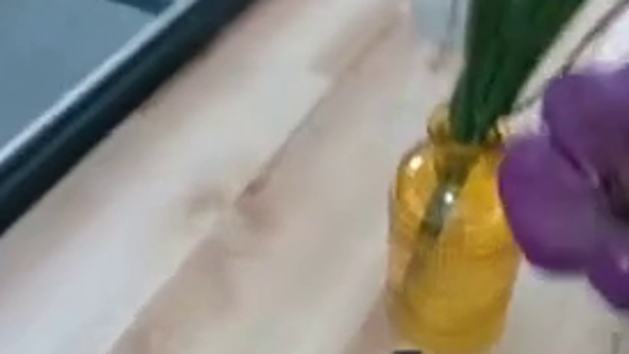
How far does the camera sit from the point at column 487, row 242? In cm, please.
31.2cm

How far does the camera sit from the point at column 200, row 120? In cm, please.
48.7cm

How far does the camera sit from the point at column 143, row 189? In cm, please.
44.8cm

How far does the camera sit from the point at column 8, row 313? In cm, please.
39.2cm

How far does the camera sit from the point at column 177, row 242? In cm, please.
41.9cm

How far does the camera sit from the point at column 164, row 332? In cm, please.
37.9cm

